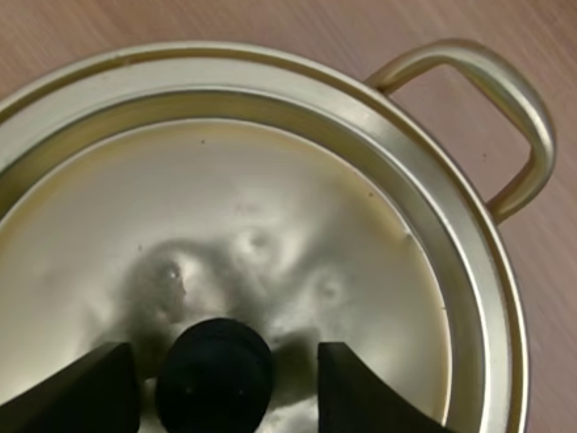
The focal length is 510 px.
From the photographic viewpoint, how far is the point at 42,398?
0.09 meters

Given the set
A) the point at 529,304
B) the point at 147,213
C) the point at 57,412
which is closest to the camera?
the point at 57,412

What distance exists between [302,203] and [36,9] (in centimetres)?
12.9

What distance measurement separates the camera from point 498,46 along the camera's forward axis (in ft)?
0.73

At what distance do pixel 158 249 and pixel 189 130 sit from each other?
34mm

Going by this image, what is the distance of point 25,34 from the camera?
0.19 metres

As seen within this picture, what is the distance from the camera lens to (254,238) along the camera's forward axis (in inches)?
5.59

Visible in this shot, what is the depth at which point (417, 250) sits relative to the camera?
0.479ft

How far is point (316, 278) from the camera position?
144 mm

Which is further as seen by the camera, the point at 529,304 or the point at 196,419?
the point at 529,304

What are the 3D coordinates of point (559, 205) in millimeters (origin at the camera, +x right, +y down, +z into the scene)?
(117, -4, 221)

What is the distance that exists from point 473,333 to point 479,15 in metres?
0.15

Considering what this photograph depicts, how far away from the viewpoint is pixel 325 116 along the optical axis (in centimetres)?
13.4

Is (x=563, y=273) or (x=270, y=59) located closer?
(x=270, y=59)

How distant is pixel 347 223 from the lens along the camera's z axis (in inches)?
5.69

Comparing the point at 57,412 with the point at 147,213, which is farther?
the point at 147,213

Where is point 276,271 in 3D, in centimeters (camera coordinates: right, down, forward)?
(-0.3, 1.6, 14.3)

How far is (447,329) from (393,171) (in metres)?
0.05

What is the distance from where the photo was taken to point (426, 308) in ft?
0.48

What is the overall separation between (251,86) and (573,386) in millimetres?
189

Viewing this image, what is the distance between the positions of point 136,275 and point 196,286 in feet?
0.05

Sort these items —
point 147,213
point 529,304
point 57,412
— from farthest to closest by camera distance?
point 529,304 > point 147,213 > point 57,412

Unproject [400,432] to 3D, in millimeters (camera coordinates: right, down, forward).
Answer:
(17, 32, 76)
